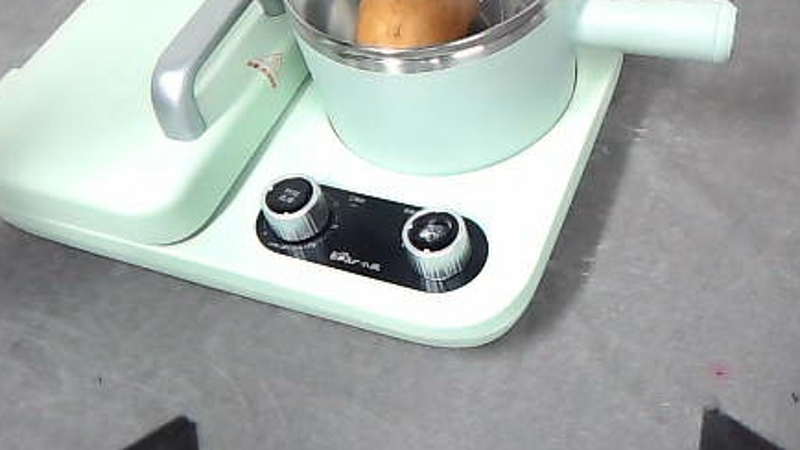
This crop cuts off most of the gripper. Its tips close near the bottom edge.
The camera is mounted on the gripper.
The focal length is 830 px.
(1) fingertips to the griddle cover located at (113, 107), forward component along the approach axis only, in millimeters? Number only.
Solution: 378
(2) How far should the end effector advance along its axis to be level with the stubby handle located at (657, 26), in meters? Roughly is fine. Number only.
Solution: 0.33
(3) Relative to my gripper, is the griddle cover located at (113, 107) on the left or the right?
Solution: left
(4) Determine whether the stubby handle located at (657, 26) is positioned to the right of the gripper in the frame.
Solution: yes
